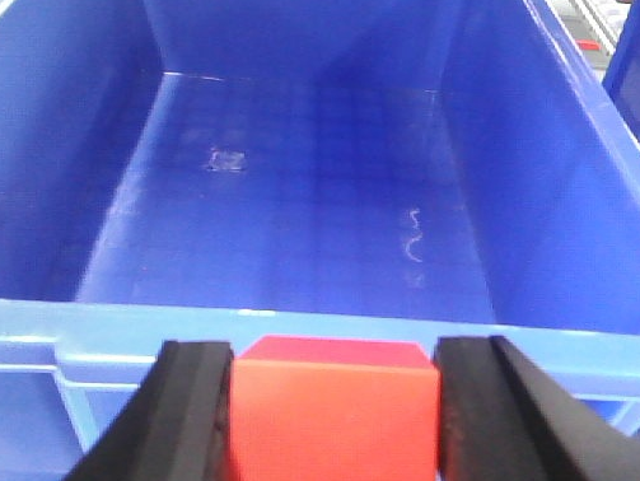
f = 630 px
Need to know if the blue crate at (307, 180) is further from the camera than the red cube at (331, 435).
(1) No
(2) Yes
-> 2
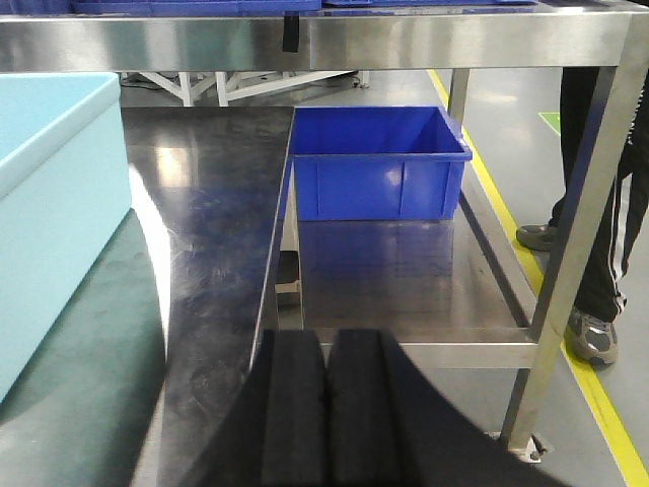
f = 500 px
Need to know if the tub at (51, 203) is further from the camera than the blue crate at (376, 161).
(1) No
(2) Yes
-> 1
